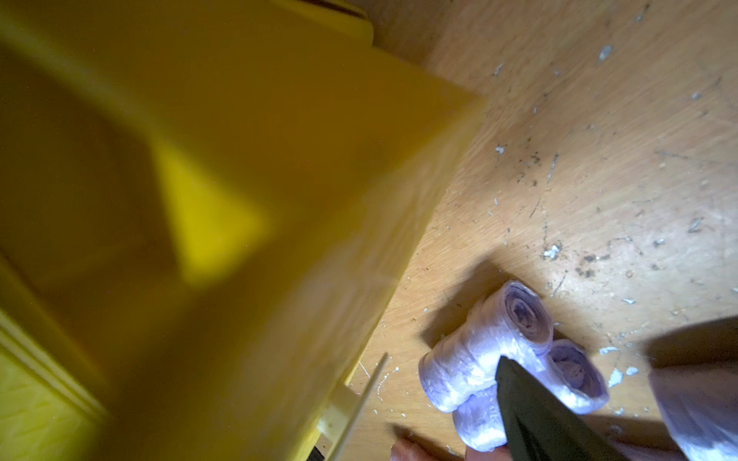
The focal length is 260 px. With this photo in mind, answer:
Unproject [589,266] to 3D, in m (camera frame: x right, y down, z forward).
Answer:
(0.108, 0.018, 0.129)

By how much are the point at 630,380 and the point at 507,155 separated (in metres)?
0.136

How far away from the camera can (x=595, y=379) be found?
134 mm

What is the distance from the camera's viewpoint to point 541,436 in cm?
7.1

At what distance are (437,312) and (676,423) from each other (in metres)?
0.118

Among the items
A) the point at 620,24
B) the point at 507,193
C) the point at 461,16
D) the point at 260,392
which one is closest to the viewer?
the point at 260,392

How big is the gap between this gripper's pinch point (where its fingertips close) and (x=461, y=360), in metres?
0.083

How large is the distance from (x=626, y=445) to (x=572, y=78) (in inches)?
7.83

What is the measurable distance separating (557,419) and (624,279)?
97 mm

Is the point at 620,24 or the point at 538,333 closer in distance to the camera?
the point at 620,24

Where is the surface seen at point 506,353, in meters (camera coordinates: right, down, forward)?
(0.068, 0.060, 0.133)

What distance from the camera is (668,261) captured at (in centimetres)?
11.3

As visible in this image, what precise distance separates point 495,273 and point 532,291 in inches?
0.82

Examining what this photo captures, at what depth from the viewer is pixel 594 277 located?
130 millimetres

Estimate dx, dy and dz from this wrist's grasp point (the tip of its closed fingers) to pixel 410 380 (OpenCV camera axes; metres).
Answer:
(0.034, 0.085, 0.152)

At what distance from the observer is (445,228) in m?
0.160

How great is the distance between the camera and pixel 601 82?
3.96 inches

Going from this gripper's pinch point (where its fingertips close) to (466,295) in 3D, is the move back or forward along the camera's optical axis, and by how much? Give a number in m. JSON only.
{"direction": "forward", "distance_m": 0.078}

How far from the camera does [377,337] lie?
244mm

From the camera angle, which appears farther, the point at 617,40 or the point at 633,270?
the point at 633,270

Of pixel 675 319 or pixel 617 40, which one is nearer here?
pixel 617 40

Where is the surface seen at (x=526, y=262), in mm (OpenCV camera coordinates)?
(85, 17, 144)

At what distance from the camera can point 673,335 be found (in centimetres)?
12.3

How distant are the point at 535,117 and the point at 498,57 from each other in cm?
3.0

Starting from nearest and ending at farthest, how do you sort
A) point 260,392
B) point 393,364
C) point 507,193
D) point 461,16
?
point 260,392 < point 461,16 < point 507,193 < point 393,364

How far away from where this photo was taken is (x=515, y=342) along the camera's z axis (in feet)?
0.418

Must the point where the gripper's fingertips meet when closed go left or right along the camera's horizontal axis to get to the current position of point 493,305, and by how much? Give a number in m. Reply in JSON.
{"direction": "right", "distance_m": 0.064}
